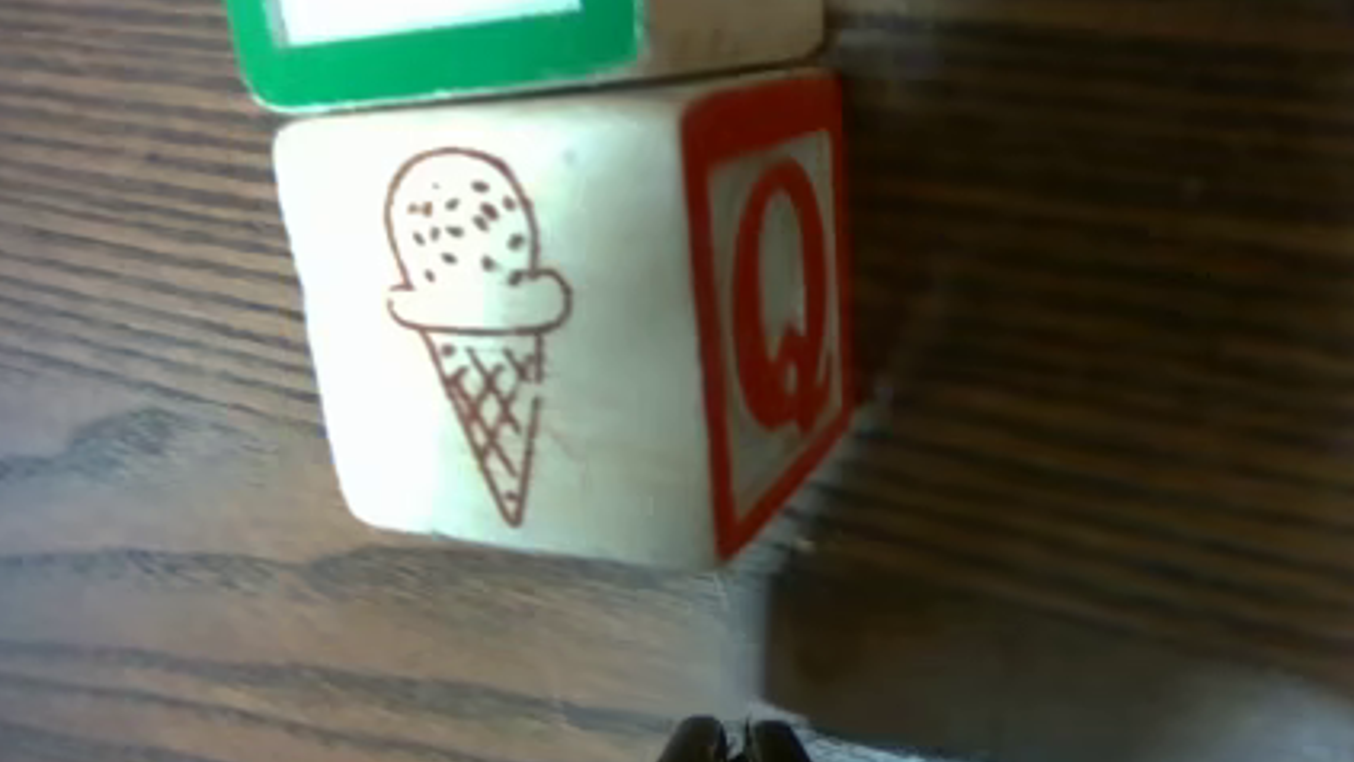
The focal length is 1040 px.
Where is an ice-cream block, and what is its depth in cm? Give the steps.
Position in the image: (571, 251)
Opposite edges: (554, 98), (600, 556)
Size in pixels = sqrt((600 - 554)^2 + (556 - 98)^2) = 460 px
True size: about 2.9 cm
Distance from the camera = focal length * true size / size in pixels = 1040 * 2.9 / 460 = 6.6 cm
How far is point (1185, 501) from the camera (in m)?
0.08
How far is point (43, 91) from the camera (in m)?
0.12
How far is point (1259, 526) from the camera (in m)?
0.08
